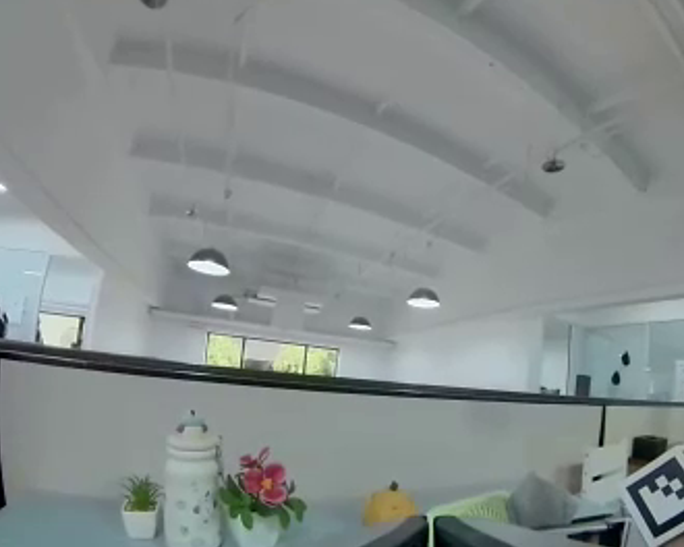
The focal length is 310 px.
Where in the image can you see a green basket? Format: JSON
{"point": [467, 508]}
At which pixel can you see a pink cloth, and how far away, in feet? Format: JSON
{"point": null, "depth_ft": null}
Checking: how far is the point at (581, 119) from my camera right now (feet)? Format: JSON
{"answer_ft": 7.7}
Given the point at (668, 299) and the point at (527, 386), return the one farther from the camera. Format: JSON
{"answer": "point at (527, 386)"}
